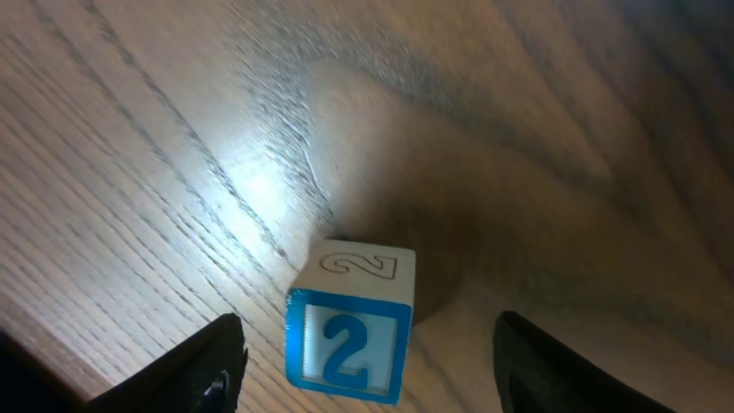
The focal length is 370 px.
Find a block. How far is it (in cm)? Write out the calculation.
Position in the image: (350, 293)
Edges: (286, 311), (409, 328)
Span in pixels = √((409 - 286)² + (328 - 311)²) = 124 px
Real span ≈ 2.9 cm
Depth = focal length · real span / span in pixels = 370 · 2.9 / 124 = 8.7 cm
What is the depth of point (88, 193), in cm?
12.3
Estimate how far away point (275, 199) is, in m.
0.113
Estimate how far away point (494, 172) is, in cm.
10.0
